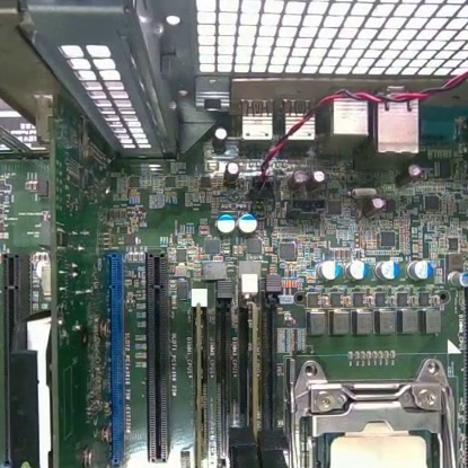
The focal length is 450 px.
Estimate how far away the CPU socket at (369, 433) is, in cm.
20.0
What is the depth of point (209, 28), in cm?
13.3
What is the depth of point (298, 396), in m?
0.20
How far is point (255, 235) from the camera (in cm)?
20.1
